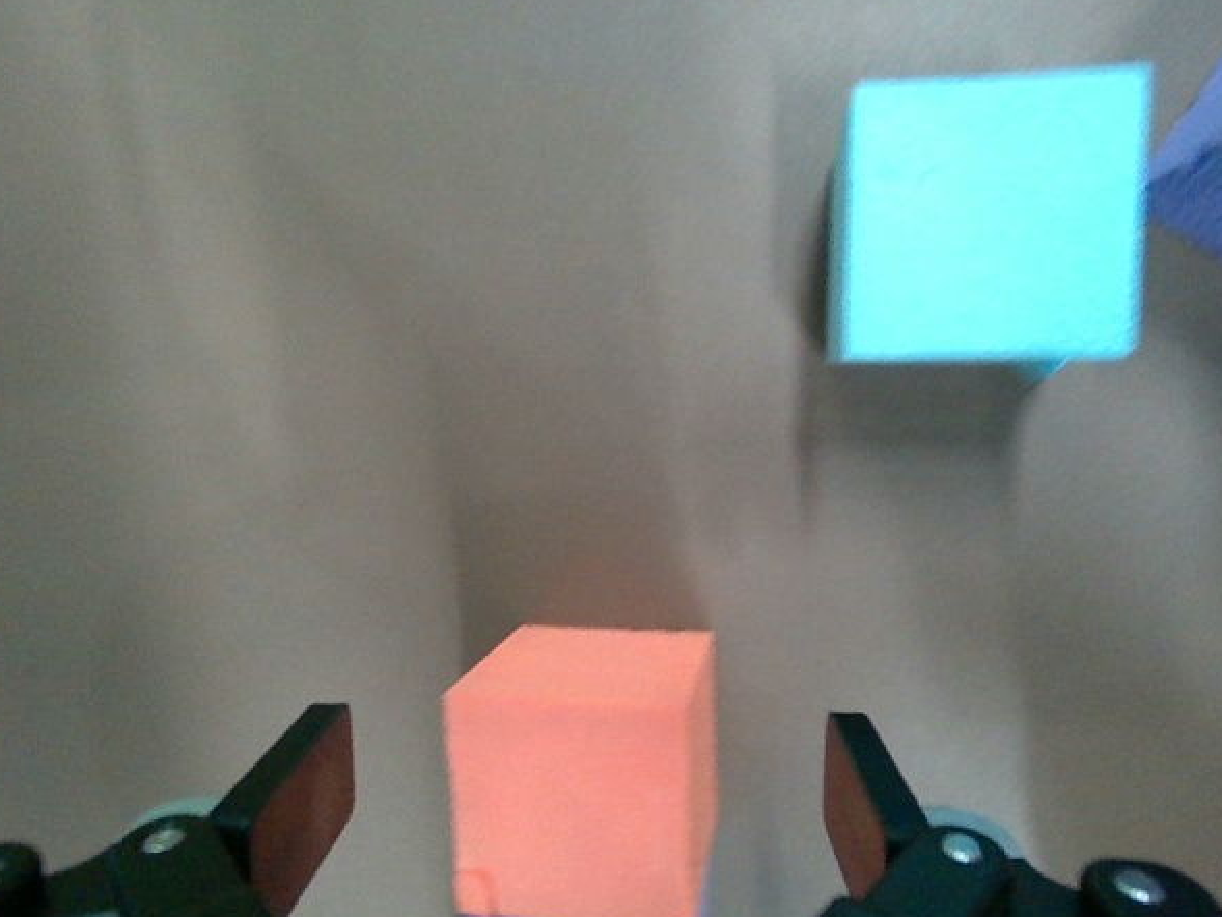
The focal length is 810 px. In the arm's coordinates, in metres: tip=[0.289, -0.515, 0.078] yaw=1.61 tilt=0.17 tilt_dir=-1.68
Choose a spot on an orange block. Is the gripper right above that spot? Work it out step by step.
Orange block: at (584, 770)
Where the gripper would land: (626, 684)
Error right in the image ~ -0.010 m
Error up in the image ~ -0.019 m
Image right, in the arm's axes = (cos(yaw), sin(yaw)) = (cos(1.61), sin(1.61)) = (-0.039, 0.999)
Image up, in the arm's axes = (-sin(yaw), cos(yaw)) = (-0.999, -0.039)
Move = error right * image right + error up * image up = -0.010 * (-0.039, 0.999) + (-0.019) * (-0.999, -0.039) = (0.019, -0.009) m
Target = tip + move = (0.289, -0.515) + (0.019, -0.009) = (0.308, -0.524) m
Distance to move = sqrt(0.019**2 + (-0.009)**2) = 0.021 m
Lined up (within 0.02 m)? 0.021 >= 0.02, so no
